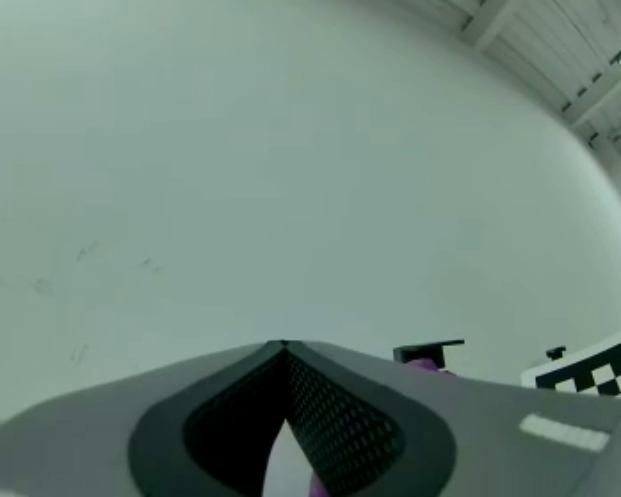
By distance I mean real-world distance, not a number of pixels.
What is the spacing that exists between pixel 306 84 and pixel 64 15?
0.59 metres

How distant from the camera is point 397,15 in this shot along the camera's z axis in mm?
1076

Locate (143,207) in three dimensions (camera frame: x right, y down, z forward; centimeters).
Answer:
(-18.6, -4.2, 26.4)

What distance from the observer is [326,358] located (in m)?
0.10

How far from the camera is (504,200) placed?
583 millimetres

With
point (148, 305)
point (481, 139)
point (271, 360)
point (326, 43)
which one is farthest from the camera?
point (481, 139)

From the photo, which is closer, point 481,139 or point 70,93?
point 70,93

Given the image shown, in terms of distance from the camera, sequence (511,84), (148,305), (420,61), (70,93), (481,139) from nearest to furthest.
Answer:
(148,305)
(70,93)
(481,139)
(420,61)
(511,84)

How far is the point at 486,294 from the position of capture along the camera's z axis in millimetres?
419

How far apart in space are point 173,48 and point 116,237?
0.40m

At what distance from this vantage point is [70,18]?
32.0cm

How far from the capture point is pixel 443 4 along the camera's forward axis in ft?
4.80

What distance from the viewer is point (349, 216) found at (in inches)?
14.65

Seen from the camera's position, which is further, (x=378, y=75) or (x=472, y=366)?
(x=378, y=75)

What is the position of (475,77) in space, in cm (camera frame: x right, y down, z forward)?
(81.5, -78.8, 103.4)

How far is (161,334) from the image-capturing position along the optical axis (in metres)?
0.23

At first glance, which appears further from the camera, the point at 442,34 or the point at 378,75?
the point at 442,34

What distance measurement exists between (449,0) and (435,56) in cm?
129.0

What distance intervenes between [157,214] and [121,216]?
40 millimetres

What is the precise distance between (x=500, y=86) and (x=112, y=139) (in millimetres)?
1795

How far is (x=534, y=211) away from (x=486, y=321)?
480 mm

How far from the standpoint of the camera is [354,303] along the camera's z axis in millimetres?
321

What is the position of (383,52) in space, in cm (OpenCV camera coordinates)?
(24.6, -61.2, 71.1)
